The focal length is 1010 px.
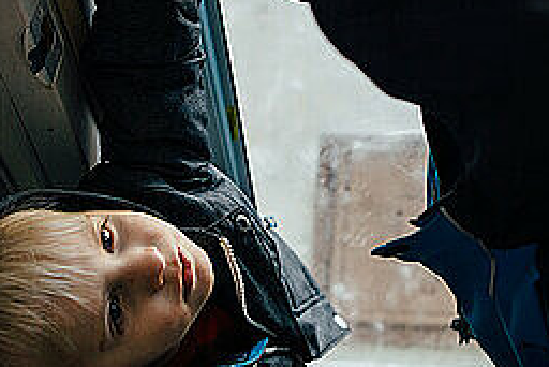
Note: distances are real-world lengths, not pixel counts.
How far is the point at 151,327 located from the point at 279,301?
203mm

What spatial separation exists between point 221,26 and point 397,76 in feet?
1.69

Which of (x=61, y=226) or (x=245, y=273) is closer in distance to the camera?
(x=61, y=226)

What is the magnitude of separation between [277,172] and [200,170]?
379mm

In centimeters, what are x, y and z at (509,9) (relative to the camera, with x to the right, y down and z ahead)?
(10, -8, 44)

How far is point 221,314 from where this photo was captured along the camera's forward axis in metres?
0.92

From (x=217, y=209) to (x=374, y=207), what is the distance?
415mm

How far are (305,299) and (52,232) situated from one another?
341 mm

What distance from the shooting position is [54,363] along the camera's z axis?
756 mm

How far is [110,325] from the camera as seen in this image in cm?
76

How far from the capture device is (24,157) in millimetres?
810

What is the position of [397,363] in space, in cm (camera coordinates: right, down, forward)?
(17, 25, 141)

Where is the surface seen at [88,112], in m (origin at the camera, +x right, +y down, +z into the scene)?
(-0.15, -0.06, 0.82)

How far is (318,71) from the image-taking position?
111 cm

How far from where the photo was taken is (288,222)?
50.7 inches

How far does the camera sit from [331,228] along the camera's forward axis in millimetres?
1287

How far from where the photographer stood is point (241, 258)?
2.98 ft

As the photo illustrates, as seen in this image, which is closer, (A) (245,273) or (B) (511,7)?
(B) (511,7)

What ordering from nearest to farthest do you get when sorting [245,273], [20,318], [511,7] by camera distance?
[511,7], [20,318], [245,273]

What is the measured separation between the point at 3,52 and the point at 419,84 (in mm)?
315

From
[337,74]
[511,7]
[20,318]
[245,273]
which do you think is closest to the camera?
[511,7]

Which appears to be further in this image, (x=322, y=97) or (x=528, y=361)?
(x=322, y=97)

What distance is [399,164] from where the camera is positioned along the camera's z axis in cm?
119
